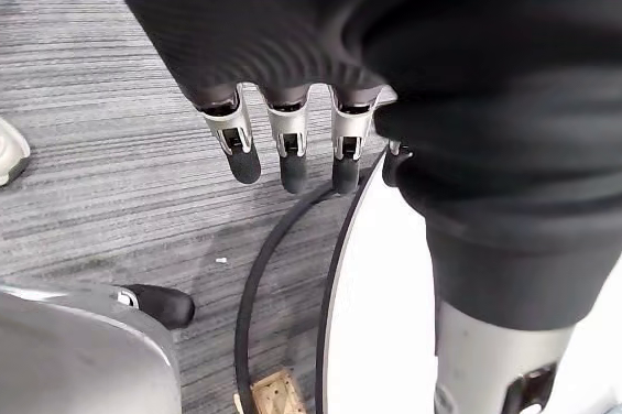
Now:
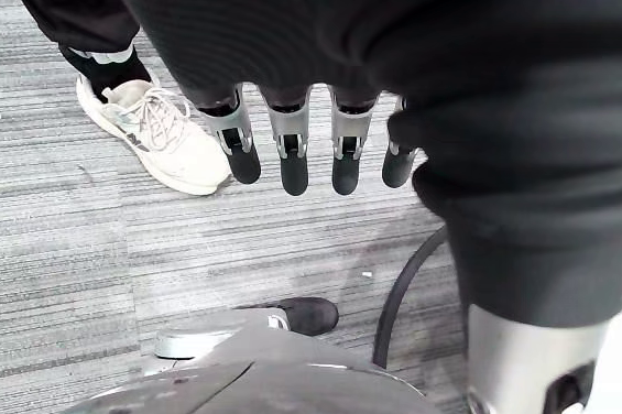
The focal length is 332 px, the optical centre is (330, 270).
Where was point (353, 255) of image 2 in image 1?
[204, 242]
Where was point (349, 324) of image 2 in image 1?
[207, 314]
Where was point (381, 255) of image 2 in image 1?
[235, 239]
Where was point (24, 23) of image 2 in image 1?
out of view
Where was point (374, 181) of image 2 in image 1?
[220, 158]
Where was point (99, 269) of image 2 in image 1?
out of view
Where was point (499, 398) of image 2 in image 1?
on the gripper
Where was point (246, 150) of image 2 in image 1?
on the gripper
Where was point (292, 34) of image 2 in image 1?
on the gripper
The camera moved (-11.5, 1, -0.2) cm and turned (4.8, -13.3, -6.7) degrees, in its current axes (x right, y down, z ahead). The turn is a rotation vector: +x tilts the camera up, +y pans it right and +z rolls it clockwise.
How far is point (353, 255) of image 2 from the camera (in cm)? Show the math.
In image 1: (204, 242)
Lens distortion: small
With the camera's turn undone = (204, 242) rotated by (-4.8, 13.3, 6.7) degrees = (289, 261)
Disparity in x = 289 - 353 = -64 px
Pixels from centre = 289 - 330 = -41 px
Depth = (focal length * move right - pixels from centre * move ahead) / disparity = (332 * (-11.5) - (-41) * (-0.2)) / (-64) = (-3818 - 8.2) / (-64) = -3826.2 / (-64) = 59.8 cm
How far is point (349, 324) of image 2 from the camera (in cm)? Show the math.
In image 1: (207, 314)
Lens distortion: small
With the camera's turn undone = (207, 314) rotated by (-4.8, 13.3, 6.7) degrees = (282, 330)
Disparity in x = 282 - 349 = -67 px
Pixels from centre = 282 - 330 = -48 px
Depth = (focal length * move right - pixels from centre * move ahead) / disparity = (332 * (-11.5) - (-48) * (-0.2)) / (-67) = (-3818 - 9.6) / (-67) = -3827.6 / (-67) = 57.1 cm
